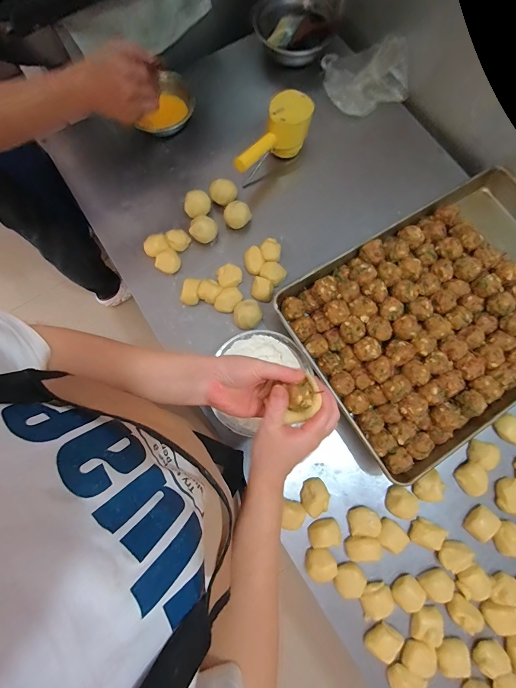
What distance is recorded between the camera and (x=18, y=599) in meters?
0.15

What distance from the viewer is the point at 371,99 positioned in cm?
73.8

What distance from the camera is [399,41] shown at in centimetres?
65.9

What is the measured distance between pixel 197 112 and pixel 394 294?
0.66 metres

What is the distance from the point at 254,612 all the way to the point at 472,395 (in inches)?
18.57

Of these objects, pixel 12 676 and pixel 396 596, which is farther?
pixel 396 596

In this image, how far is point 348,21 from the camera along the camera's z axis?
735 millimetres

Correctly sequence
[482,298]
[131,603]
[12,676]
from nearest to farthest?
[12,676]
[131,603]
[482,298]

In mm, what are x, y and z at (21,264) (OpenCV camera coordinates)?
(-1298, -437, 1709)

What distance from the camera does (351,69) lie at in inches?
28.29

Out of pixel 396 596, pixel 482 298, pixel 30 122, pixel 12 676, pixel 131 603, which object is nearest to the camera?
pixel 12 676

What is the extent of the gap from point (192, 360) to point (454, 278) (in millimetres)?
523

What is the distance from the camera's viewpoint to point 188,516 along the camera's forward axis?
25.4 cm

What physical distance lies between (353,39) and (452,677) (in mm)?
1308

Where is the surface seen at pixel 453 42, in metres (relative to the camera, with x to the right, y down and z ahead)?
(0.392, -0.605, 0.624)

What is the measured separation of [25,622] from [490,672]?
0.71 meters

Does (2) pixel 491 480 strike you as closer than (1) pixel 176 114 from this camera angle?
Yes

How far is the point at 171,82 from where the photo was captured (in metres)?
0.71

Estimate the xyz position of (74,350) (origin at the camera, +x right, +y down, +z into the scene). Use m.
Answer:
(-0.200, 0.007, 0.341)

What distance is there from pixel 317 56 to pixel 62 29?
1.839ft

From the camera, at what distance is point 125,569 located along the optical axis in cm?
19.3

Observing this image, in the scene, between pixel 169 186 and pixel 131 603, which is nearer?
pixel 131 603

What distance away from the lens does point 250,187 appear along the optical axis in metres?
0.73
